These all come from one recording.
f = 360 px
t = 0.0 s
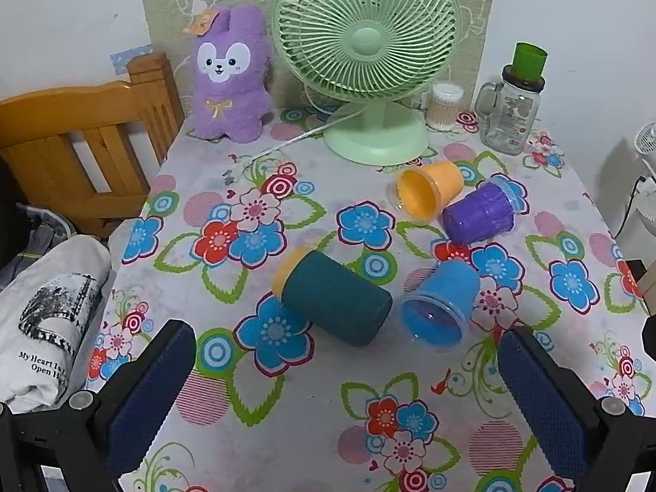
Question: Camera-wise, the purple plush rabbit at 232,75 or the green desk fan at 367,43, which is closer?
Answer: The green desk fan

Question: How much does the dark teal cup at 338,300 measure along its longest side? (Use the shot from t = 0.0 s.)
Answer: 113 mm

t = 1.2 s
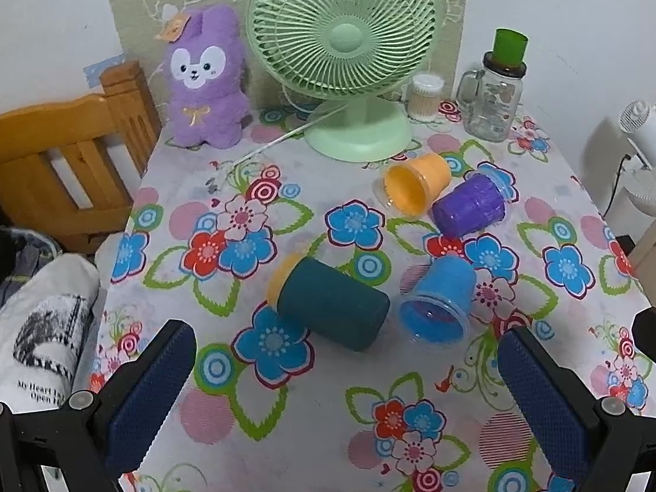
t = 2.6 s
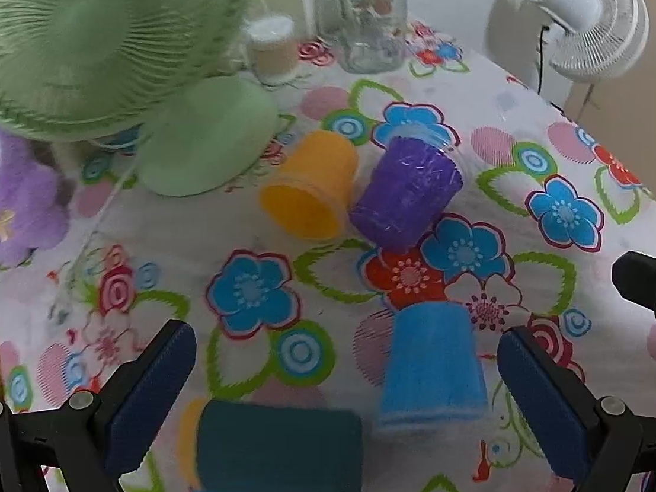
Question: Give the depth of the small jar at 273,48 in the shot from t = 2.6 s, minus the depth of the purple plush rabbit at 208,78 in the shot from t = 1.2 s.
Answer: -110 mm

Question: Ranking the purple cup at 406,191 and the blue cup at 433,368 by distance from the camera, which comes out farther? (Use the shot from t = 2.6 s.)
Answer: The purple cup

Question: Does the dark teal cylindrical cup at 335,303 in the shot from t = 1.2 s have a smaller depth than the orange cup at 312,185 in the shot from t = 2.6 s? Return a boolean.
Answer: False

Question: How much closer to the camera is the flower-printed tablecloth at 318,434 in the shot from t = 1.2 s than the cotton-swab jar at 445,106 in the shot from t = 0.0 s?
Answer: 290 mm

